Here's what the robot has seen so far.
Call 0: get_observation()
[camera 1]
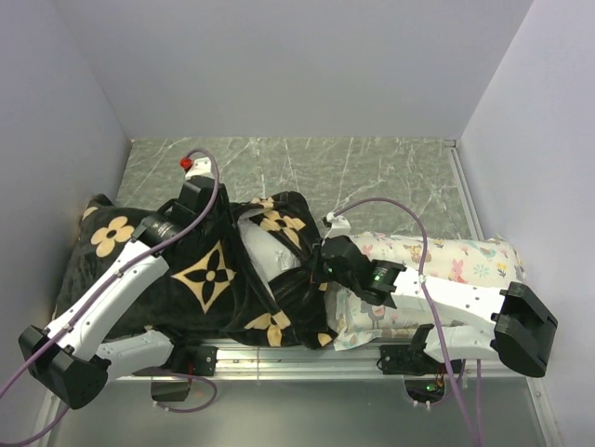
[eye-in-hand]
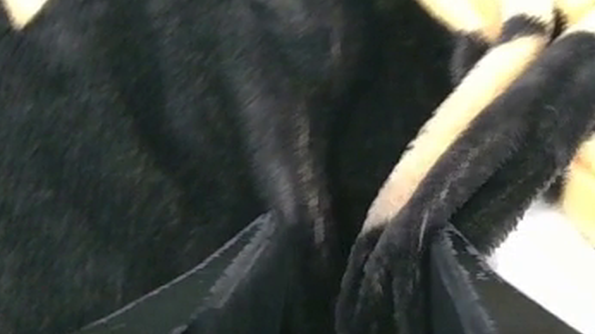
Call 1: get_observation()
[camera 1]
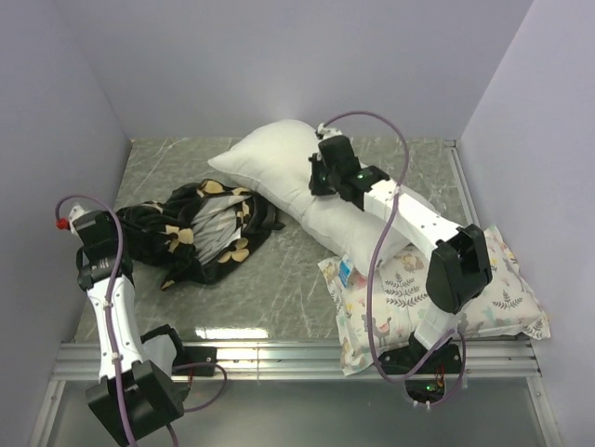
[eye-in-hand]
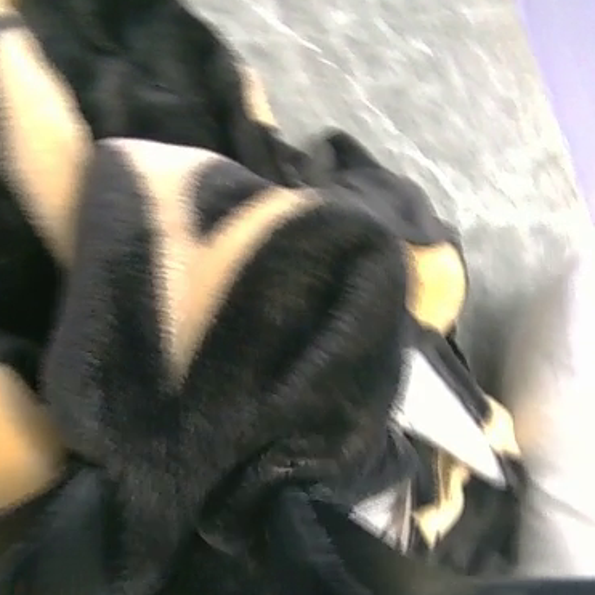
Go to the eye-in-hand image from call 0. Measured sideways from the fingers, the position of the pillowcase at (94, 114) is 0.064 metres to the left.
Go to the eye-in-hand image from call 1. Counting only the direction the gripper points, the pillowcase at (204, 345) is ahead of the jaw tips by 0.006 metres.
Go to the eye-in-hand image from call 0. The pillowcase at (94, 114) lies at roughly 0.162 metres from the camera.
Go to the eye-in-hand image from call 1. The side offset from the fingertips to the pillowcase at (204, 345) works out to 0.003 metres to the right.
